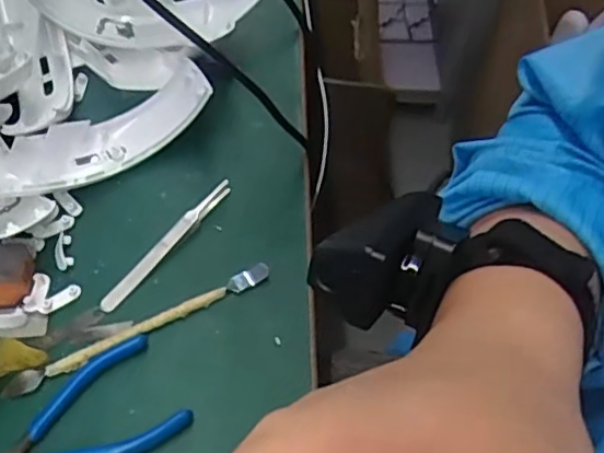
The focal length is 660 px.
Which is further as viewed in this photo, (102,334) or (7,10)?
(7,10)

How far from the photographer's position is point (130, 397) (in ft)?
1.216

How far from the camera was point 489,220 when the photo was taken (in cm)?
28.9

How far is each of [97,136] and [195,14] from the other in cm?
11.9

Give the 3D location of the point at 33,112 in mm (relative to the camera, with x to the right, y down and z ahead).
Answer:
(-198, -84, 475)

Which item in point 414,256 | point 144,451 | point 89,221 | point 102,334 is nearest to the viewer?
point 414,256

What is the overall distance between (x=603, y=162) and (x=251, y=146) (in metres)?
0.227

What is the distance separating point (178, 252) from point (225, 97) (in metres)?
0.110

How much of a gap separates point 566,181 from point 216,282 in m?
0.216

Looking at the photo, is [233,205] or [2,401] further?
[233,205]

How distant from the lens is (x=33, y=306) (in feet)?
1.263

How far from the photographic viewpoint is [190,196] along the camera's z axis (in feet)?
1.442

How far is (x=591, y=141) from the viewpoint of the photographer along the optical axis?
1.007ft

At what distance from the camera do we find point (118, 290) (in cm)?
39.7

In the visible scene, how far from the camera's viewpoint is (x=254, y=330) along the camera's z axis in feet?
1.289

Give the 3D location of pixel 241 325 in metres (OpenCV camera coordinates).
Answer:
(-0.036, 0.059, 0.394)

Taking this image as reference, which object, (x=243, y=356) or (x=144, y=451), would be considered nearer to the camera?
(x=144, y=451)

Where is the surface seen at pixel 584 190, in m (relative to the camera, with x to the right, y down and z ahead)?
(0.115, -0.015, 0.280)

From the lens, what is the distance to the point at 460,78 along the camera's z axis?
983 mm

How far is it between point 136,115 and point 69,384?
7.46 inches

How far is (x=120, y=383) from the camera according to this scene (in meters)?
0.373

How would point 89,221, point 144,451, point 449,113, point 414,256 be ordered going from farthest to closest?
point 449,113
point 89,221
point 144,451
point 414,256

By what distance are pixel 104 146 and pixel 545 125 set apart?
28.2 centimetres
